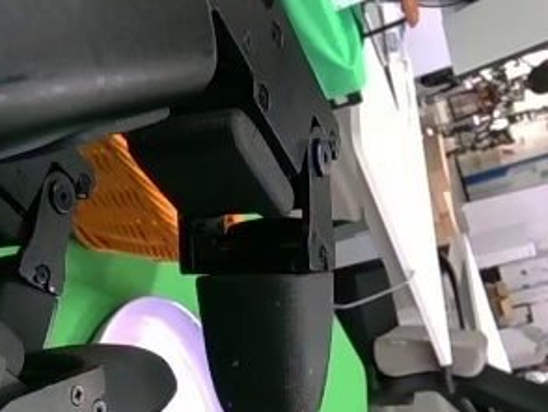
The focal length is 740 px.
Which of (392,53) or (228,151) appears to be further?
(392,53)

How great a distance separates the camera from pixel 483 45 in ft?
4.412

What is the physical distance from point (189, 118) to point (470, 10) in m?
1.421

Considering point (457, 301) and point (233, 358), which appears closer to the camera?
point (233, 358)

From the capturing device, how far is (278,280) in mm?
125

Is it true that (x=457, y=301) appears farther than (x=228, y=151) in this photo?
Yes

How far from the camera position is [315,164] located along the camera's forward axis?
0.135m

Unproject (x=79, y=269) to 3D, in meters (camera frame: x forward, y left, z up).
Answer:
(0.430, 0.117, -0.038)

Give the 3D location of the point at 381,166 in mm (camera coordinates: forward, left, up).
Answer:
(1263, -180, 64)

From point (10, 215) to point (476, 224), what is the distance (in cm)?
556.0

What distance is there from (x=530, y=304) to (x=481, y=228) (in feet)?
2.418

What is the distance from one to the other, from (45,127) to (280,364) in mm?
69

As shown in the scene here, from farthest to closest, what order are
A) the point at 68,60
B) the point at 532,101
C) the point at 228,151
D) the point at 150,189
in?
the point at 532,101 > the point at 150,189 > the point at 228,151 > the point at 68,60

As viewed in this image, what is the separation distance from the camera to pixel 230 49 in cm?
11.0

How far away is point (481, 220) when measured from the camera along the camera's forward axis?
5.459 metres

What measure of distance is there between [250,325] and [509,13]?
1359 millimetres

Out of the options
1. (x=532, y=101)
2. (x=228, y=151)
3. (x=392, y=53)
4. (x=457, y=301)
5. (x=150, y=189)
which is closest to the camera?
(x=228, y=151)

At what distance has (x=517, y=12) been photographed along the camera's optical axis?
53.62 inches

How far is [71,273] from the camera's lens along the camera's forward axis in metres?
0.421

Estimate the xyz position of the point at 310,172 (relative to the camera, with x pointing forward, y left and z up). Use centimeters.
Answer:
(13.2, -0.6, 0.6)

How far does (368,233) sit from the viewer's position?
1.329 m

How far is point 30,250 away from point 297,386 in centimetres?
5.5

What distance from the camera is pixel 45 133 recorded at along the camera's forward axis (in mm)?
71
